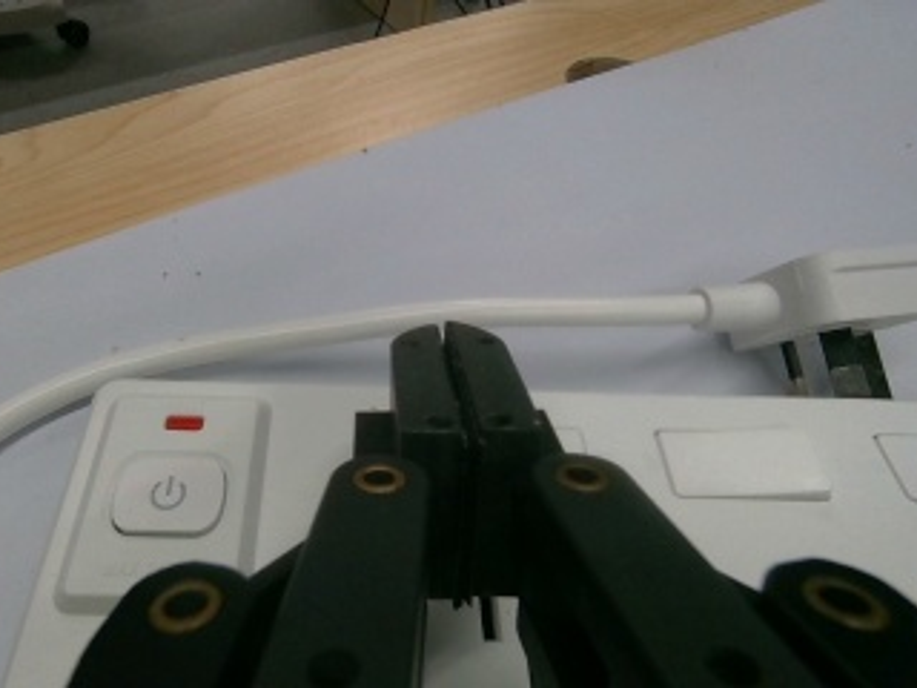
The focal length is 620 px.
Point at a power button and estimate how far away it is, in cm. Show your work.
Location: (170, 497)
Edges: (116, 494), (224, 494)
Apparent span = 224 - 116 = 108 px
Actual span: about 1.8 cm
Depth = focal length * actual span / apparent span = 620 * 1.8 / 108 = 10.3 cm
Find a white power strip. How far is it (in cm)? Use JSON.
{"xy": [789, 480], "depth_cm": 11.2}
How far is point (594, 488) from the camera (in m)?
0.067
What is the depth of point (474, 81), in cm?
27.8
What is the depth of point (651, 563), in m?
0.056
